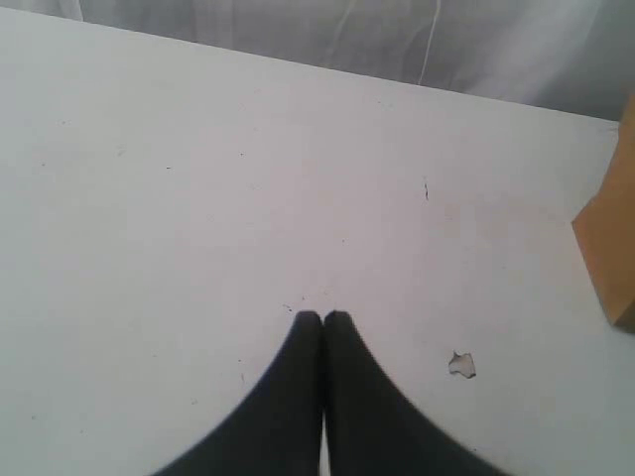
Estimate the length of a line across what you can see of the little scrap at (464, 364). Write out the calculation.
Physical span ~ 2.0 cm
Endpoints: (448, 363), (474, 366)
Apparent span = sqrt((474 - 448)**2 + (366 - 363)**2) = 26 px
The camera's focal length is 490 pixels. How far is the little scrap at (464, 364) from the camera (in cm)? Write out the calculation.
Depth = focal length * physical span / apparent span = 490 * 2.0 / 26 = 37.7 cm
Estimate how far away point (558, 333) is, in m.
0.401
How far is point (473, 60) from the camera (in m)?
0.784
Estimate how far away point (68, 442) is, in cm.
28.7
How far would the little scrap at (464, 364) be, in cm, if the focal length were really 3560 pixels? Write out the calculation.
Depth = focal length * physical span / apparent span = 3560 * 2.0 / 26 = 273.8 cm
